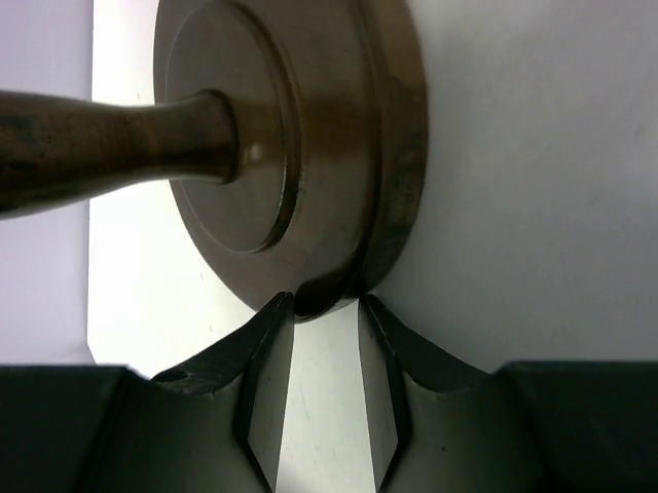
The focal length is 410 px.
[request] What's the camera depth reading for the point at <441, 466>? Tell me briefly.
[reply] Close to 0.055 meters.
[request] From where this photo was taken, how far away is the point at <488, 21>? Tell me briefly.
[reply] About 0.095 meters from the camera.
[request] What's the distance to the point at <333, 71> from the camera position? Answer in a sentence.
[reply] It's about 0.110 meters away.
[request] The point at <21, 84> closer than the point at <452, 124>?
[reply] No.
[request] How far does the point at <261, 69> lie from the point of view of this shot? Answer in a sentence.
[reply] The depth is 0.123 meters.
[request] The point at <451, 183>: less than 0.06 meters from camera?
[reply] No.
[request] Between the point at <333, 71> and the point at <452, 124>, what's the distance? Tell me briefly.
[reply] Around 0.036 meters.
